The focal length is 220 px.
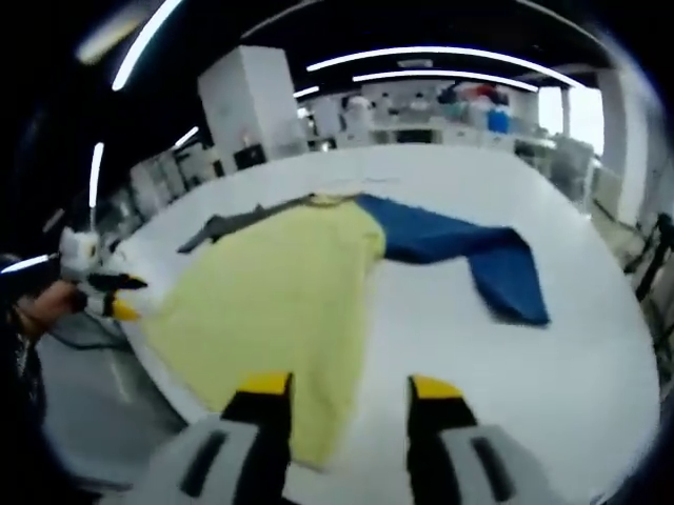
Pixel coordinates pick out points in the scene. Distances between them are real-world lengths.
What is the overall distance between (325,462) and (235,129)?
11.005ft

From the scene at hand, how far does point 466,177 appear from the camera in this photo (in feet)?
1.51

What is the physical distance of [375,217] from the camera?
1.145 feet

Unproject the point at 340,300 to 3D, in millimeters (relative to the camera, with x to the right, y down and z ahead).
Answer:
(-5, 29, 229)

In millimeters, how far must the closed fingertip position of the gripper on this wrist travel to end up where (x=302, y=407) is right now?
70

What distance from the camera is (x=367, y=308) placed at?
0.21 metres

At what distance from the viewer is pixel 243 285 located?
0.28m

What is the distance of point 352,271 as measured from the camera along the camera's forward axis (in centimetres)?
25.8

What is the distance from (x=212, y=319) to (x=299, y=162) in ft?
3.03

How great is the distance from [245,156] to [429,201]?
277.7 centimetres

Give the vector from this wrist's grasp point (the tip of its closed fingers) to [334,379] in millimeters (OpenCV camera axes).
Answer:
(-20, 30, 36)

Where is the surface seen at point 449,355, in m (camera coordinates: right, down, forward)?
(0.085, 0.068, 0.159)

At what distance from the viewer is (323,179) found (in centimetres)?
60.7

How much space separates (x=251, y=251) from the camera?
346 millimetres

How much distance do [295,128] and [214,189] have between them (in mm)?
1819

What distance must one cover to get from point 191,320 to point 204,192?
3.990 ft

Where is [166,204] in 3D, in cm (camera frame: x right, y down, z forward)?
(-465.8, -178.2, 417.8)

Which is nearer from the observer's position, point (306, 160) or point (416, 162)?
point (416, 162)

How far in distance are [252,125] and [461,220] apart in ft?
9.78

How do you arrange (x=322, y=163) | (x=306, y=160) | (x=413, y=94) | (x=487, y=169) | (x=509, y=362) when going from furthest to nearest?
(x=413, y=94)
(x=306, y=160)
(x=322, y=163)
(x=487, y=169)
(x=509, y=362)

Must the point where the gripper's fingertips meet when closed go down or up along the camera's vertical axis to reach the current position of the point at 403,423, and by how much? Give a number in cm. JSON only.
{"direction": "down", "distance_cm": 5.1}

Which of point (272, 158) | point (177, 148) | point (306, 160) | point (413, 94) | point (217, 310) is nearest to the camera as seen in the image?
point (217, 310)

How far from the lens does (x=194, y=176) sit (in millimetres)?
4541

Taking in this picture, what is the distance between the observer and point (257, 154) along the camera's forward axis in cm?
236.2

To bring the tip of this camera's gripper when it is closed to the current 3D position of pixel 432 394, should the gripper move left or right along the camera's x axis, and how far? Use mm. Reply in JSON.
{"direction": "right", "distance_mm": 27}

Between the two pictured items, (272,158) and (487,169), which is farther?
(272,158)
